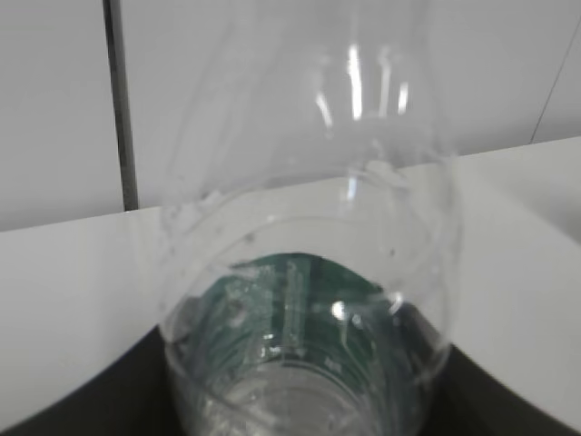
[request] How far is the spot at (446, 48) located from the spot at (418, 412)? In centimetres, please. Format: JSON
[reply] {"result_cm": 31.8}
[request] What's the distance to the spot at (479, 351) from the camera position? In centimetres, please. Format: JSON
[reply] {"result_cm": 21.3}
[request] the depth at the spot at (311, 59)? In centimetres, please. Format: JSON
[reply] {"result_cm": 30.3}
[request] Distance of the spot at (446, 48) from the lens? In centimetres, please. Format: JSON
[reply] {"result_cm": 34.9}
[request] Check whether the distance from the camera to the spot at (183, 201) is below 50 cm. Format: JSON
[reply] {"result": true}
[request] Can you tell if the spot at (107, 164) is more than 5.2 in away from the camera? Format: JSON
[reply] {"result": true}
